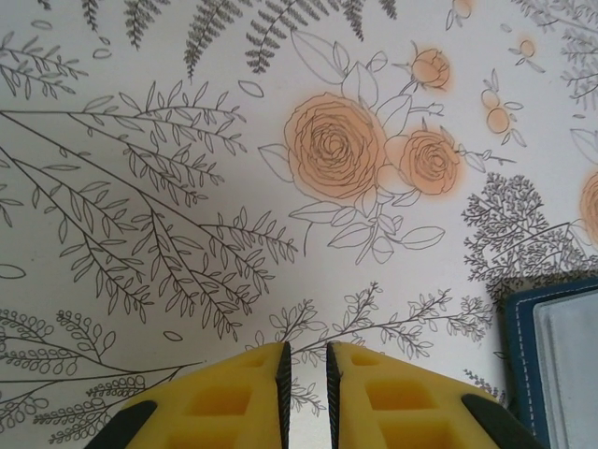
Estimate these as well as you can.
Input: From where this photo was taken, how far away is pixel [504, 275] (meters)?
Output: 0.15 m
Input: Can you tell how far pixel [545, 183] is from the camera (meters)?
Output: 0.17 m
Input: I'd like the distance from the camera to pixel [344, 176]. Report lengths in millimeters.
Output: 133 mm
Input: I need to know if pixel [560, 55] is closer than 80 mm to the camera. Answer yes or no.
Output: No
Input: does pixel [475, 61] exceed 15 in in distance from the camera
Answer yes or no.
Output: No
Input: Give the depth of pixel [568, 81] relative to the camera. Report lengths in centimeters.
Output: 18 cm
